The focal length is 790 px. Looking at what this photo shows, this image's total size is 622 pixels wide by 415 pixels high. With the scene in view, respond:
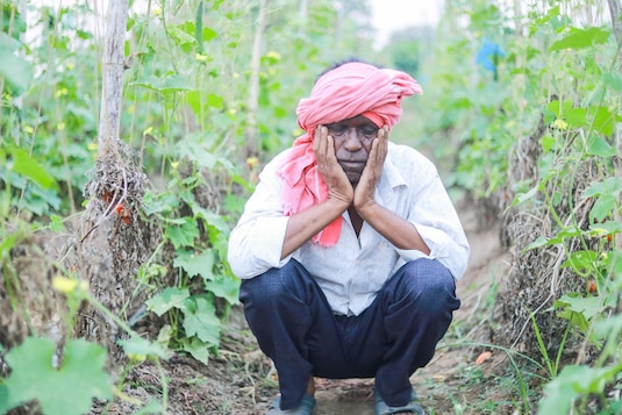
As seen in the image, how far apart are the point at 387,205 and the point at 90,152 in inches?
79.5

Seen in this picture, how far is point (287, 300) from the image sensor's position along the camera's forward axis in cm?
250

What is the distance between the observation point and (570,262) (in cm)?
227

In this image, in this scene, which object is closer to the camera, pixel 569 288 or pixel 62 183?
pixel 569 288

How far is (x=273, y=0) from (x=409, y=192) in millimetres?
3909

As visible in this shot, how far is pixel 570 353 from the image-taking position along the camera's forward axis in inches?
101

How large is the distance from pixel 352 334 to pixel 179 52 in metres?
1.28

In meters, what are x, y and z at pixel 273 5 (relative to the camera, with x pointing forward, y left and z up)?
(5.51, 0.26, 1.42)

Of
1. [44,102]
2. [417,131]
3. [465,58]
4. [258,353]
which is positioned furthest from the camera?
[417,131]

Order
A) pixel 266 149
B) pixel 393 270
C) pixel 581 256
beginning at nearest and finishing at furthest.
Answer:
pixel 581 256, pixel 393 270, pixel 266 149

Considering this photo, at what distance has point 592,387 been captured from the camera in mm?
1586

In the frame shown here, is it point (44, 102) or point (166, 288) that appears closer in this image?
point (166, 288)

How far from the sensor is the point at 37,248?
66.5 inches

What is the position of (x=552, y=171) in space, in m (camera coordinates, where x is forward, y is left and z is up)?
(2.32, -0.72, 0.11)

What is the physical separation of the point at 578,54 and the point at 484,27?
7.24 ft

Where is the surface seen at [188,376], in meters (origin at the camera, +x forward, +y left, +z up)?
(2.91, 0.45, -0.62)

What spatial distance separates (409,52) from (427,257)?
1837cm

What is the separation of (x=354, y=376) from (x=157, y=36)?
1.39 meters

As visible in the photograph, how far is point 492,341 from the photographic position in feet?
10.4

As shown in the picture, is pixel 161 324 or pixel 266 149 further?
pixel 266 149

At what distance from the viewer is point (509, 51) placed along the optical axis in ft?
14.9

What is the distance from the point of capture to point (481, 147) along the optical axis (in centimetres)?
489

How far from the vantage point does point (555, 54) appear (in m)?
3.34
